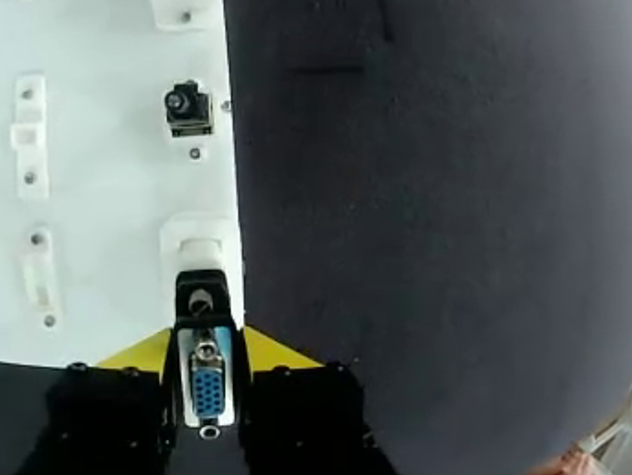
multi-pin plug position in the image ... (204, 386)
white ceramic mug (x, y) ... white ceramic mug not found
